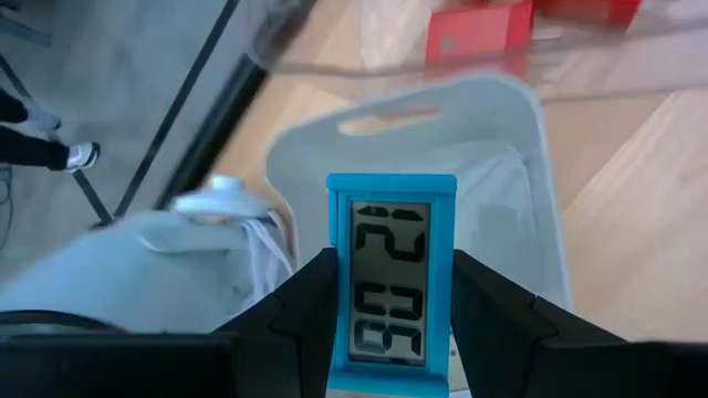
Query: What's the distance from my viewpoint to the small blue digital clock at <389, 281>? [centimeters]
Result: 9.6 cm
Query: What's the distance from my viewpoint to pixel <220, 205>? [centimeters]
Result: 24.0 cm
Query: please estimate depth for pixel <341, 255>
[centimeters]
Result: 9.8 cm
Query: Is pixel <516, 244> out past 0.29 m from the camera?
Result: no
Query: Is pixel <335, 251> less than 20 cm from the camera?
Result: yes
